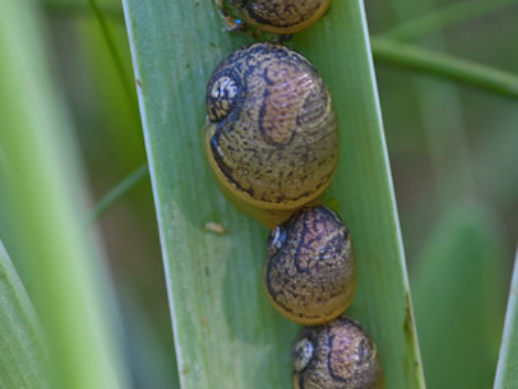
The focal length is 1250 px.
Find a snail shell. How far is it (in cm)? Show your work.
Position in the image: (271, 129)
Opposite edges: (257, 44), (283, 219)
Size in pixels = √((283 - 257)² + (219 - 44)²) = 177 px
Real size ≈ 2.4 cm
Distance from the camera = focal length × real size / size in pixels = 1250 × 2.4 / 177 = 16.9 cm
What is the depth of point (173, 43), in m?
0.172
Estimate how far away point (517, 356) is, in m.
0.164
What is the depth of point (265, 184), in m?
0.173
